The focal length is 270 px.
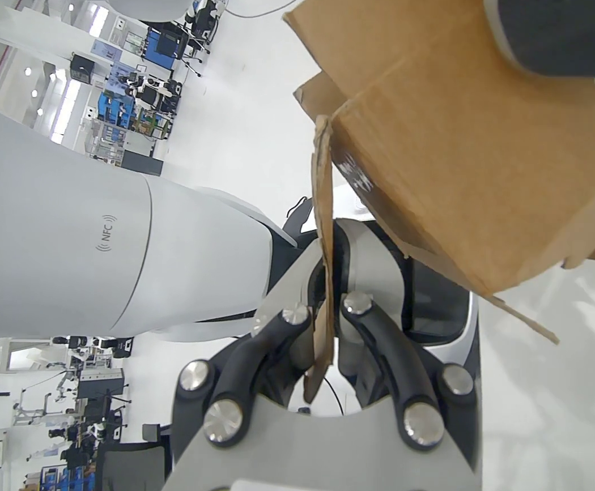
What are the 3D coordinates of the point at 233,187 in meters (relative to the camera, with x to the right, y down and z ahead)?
(-0.618, -0.595, 2.798)

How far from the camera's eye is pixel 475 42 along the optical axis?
7.6 cm

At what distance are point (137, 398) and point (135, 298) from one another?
4.754 metres

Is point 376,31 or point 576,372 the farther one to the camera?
point 576,372

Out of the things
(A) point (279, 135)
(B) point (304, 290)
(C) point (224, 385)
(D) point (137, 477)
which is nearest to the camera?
(C) point (224, 385)

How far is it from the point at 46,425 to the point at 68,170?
658.0 centimetres

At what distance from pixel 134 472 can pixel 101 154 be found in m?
4.710

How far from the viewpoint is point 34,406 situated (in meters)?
4.497

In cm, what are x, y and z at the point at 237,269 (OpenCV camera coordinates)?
(-8.1, 3.4, 39.2)

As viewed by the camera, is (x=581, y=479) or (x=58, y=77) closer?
(x=581, y=479)

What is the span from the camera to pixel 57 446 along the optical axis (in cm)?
452.0

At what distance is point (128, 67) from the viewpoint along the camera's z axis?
4429mm

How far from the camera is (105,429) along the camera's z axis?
4.311m

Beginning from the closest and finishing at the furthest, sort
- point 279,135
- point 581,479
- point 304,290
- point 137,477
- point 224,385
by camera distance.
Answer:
1. point 224,385
2. point 304,290
3. point 581,479
4. point 137,477
5. point 279,135

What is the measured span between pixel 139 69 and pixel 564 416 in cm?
589.5

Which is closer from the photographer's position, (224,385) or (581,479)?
(224,385)

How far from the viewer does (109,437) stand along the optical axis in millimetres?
4300

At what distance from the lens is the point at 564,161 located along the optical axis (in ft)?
0.243

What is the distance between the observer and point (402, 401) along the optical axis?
0.195ft

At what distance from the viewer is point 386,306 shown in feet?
0.296

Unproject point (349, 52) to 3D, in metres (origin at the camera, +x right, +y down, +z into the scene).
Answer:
(0.016, -0.057, 0.076)

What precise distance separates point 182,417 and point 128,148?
217.88 inches

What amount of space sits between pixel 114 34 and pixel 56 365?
575.9cm
